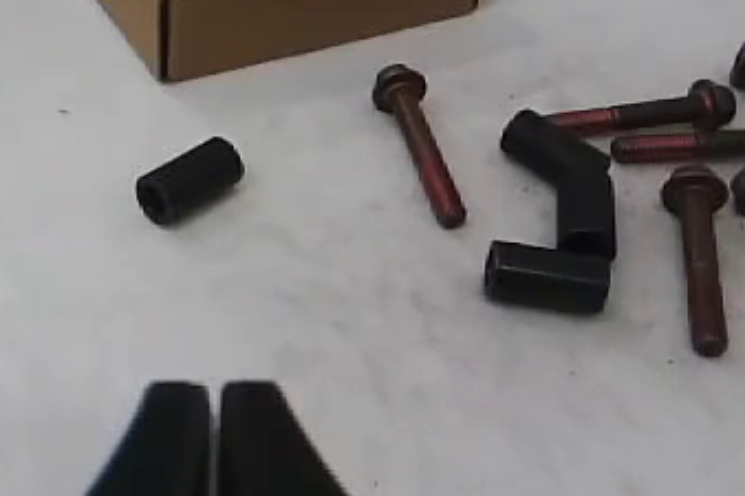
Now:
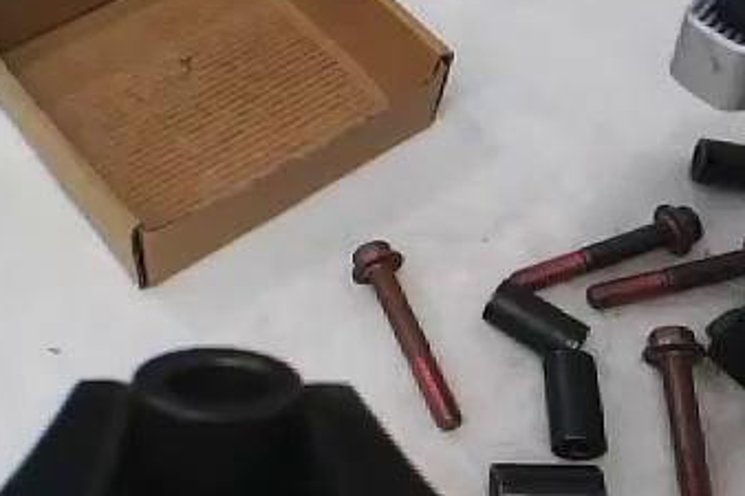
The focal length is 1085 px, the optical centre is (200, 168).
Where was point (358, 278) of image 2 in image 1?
[378, 102]
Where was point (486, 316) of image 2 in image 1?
[503, 144]
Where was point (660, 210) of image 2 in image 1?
[696, 85]
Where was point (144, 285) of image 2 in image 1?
[164, 77]
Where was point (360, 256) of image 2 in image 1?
[383, 75]
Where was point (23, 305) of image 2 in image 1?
[41, 76]
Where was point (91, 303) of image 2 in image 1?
[108, 85]
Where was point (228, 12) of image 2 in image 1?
out of view
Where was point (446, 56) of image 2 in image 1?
out of view
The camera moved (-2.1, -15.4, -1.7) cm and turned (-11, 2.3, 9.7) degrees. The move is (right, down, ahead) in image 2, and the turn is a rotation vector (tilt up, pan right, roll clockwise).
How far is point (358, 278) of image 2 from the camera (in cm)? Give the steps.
Match in image 1: (378, 102)
Lens distortion: small
With the camera's turn undone = (378, 102) rotated by (11, -2.3, -9.7) degrees = (307, -137)
Disparity in y = -137 − 278 = -415 px
Pixels from centre = -137 − 168 = -305 px
Depth = (focal length × move down − pixels from centre × move ahead) ÷ disparity = (1085 × (-15.4) − (-305) × (-1.7)) ÷ (-415) = (-16709 − 518.5) ÷ (-415) = -17227.5 ÷ (-415) = 41.5 cm
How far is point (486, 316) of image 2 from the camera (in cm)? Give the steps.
Match in image 1: (503, 144)
Lens distortion: small
With the camera's turn undone = (503, 144) rotated by (11, -2.3, -9.7) degrees = (438, -114)
Disparity in y = -114 − 316 = -430 px
Pixels from centre = -114 − 168 = -282 px
Depth = (focal length × move down − pixels from centre × move ahead) ÷ disparity = (1085 × (-15.4) − (-282) × (-1.7)) ÷ (-430) = (-16709 − 479.4) ÷ (-430) = -17188.4 ÷ (-430) = 40.0 cm
